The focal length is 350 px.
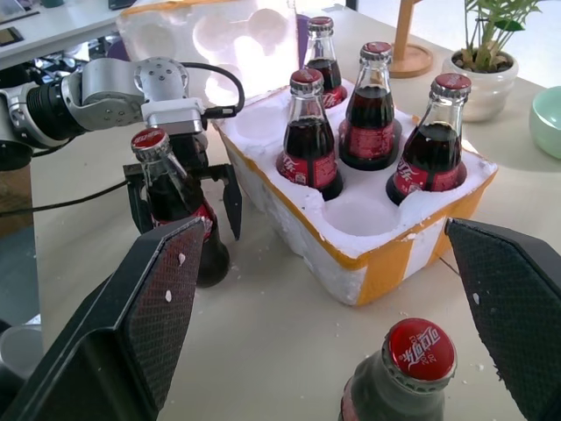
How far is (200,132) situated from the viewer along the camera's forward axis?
0.32m

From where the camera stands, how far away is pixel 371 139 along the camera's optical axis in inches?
13.71

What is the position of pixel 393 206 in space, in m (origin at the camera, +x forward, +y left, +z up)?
(0.328, -0.110, 0.003)

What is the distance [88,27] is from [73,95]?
98.9 cm

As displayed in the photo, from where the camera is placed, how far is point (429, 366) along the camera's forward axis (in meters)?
0.14

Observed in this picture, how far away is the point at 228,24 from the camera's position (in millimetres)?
489

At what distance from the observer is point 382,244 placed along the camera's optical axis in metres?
0.27

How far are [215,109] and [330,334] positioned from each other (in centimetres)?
24.6

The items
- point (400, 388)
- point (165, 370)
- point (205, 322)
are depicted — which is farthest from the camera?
point (205, 322)

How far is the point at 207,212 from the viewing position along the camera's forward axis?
0.31 metres

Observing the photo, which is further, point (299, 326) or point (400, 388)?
point (299, 326)

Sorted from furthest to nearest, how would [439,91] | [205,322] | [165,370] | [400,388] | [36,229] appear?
[36,229], [205,322], [439,91], [400,388], [165,370]

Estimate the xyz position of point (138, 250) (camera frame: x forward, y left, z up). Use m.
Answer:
(0.073, 0.030, -0.009)

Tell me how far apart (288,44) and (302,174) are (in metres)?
0.30

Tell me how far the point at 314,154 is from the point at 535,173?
1.050ft

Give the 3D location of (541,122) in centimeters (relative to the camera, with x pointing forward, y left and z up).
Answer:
(44.6, -34.4, 11.4)

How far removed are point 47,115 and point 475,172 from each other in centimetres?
41.9

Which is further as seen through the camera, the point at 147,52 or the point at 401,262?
the point at 147,52

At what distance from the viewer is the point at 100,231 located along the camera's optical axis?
1.424 feet

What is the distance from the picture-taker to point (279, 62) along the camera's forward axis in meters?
0.54

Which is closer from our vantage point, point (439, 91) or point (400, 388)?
point (400, 388)

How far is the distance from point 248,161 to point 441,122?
0.18 metres

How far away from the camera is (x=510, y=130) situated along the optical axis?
0.50 m
